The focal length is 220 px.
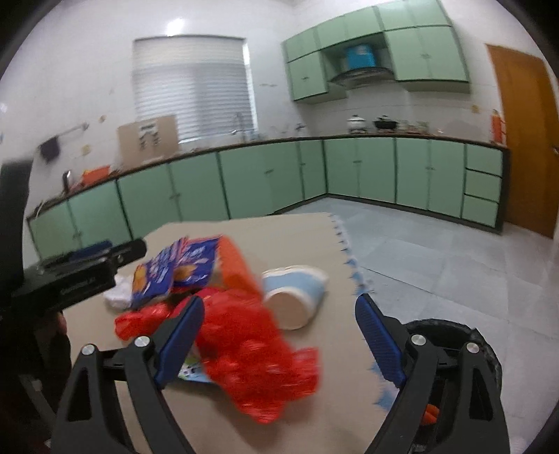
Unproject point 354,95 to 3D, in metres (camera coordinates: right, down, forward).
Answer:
(1.013, -1.930, 2.323)

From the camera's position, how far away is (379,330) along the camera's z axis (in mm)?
79

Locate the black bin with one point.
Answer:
(485,353)

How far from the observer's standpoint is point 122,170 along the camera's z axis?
1340 mm

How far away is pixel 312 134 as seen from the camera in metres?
3.006

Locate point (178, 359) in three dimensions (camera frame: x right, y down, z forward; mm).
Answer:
(-43, 52, 73)

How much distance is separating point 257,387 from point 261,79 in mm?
3072

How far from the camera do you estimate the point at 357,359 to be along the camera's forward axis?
170 mm

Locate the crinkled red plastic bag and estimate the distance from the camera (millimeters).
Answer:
(244, 353), 123 millimeters

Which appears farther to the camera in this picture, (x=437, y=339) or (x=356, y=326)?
(x=437, y=339)

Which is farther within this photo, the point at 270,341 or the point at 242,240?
the point at 242,240

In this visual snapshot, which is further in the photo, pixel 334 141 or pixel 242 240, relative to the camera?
pixel 334 141

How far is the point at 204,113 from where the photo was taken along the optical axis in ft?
6.480

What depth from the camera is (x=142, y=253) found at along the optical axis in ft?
0.538

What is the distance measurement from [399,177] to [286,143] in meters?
1.221

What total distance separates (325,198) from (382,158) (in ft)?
3.029

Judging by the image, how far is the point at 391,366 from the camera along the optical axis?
0.212 feet

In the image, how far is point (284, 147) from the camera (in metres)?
2.103

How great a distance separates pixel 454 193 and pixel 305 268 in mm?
2001
